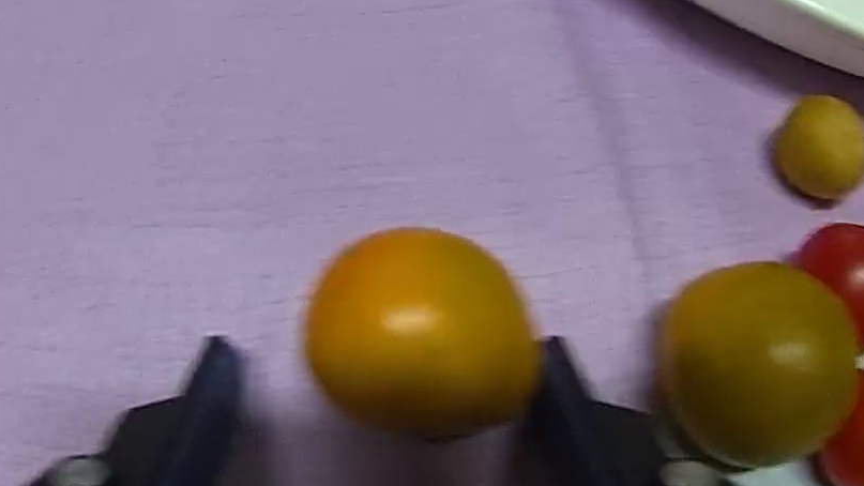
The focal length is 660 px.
1. The small yellow fruit at pixel (819, 142) — depth?
A: 136 millimetres
B: 66 millimetres
A
2. How far from the smooth orange tomato at pixel (421, 340) is the small yellow fruit at pixel (819, 142)?
A: 65 millimetres
B: 114 millimetres
C: 37 millimetres
B
3. width of the smooth orange tomato at pixel (421, 340)?
A: 36 millimetres
B: 20 millimetres
A
